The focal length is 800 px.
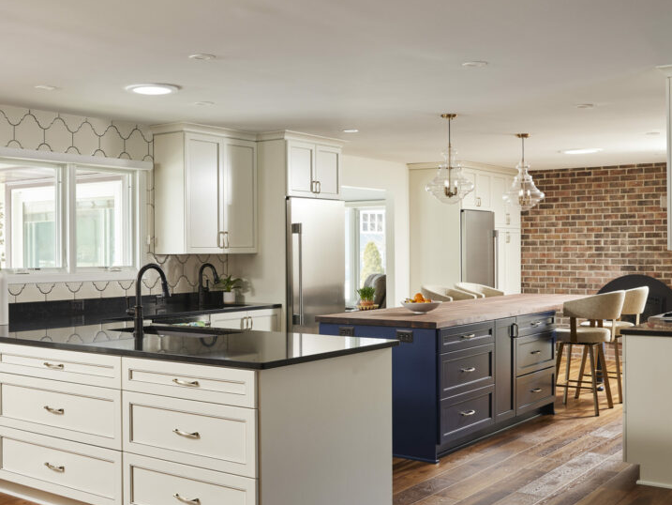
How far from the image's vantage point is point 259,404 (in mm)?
2970

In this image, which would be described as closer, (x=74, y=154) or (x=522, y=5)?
(x=522, y=5)

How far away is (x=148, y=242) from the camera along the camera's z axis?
6.00 meters

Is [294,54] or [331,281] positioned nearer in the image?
[294,54]

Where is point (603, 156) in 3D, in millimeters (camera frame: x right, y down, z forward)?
(2782, -1000, 8301)

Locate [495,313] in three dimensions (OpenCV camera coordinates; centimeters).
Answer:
(104, 40, 520)

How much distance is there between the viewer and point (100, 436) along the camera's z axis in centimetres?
349

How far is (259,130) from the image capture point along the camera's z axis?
20.5 feet

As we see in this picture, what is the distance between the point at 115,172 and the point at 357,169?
290 centimetres

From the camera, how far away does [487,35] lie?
3543 millimetres

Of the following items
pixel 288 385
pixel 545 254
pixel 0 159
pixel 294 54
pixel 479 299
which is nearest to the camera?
pixel 288 385

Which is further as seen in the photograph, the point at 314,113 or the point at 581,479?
the point at 314,113

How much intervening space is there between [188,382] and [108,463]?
0.64 m

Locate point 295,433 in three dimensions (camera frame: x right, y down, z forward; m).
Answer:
(-0.16, 0.71, 3.13)

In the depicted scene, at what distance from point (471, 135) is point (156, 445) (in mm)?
4307

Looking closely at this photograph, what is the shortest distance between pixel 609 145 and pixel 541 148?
2.03 feet

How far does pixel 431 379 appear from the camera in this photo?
4614 millimetres

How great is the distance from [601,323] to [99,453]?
14.6 feet

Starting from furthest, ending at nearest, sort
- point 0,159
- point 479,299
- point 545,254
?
point 545,254 → point 479,299 → point 0,159

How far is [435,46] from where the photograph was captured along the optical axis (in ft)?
12.3

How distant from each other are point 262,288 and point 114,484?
3.17m

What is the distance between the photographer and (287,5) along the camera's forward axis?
3.08 meters

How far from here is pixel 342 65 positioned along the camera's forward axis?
13.4 feet
